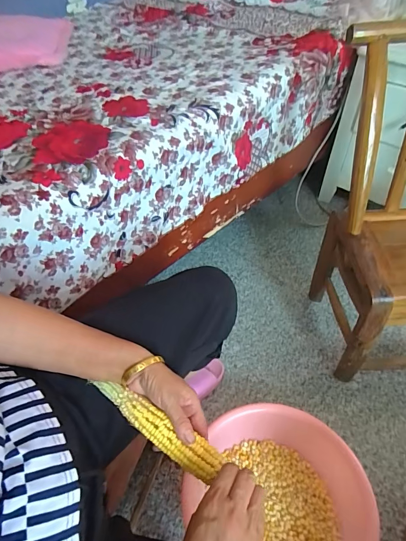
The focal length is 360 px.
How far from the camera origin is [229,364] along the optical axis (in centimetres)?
90.8

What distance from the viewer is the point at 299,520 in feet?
2.197

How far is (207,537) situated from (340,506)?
47.4 cm

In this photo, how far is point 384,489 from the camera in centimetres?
72.0

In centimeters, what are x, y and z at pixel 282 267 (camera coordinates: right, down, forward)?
(24.2, -1.0, 111.9)

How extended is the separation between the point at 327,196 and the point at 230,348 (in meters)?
0.701

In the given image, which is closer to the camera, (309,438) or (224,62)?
(309,438)

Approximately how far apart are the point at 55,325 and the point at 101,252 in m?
0.316

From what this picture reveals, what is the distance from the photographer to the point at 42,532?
0.285 m

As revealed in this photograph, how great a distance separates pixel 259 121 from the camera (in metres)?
0.892

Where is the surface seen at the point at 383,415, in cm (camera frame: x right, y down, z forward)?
(40.3, 32.7, 81.9)

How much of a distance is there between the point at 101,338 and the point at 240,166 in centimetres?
62.3

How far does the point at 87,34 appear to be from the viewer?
1.142 meters

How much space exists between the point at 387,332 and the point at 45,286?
0.858 meters

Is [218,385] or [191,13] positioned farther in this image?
[191,13]

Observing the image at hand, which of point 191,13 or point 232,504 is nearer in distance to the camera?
point 232,504

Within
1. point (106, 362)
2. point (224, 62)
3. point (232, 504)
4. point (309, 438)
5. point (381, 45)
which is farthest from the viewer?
point (224, 62)

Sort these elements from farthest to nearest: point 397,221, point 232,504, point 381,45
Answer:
1. point 397,221
2. point 381,45
3. point 232,504

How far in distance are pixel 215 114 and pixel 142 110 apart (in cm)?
16.1

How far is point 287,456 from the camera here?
750 mm

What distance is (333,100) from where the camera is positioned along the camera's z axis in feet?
3.639

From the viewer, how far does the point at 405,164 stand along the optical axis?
758 mm

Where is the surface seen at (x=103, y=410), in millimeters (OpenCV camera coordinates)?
(-129, 181, 448)
